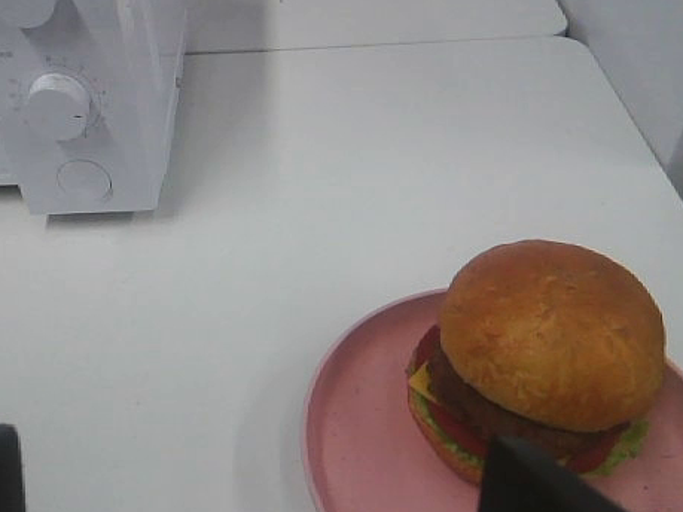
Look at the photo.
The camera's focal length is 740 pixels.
Straight-line distance, gripper fingertips to the pink plate @ <375, 481>? No need to be exact. -> Around 262 millimetres.
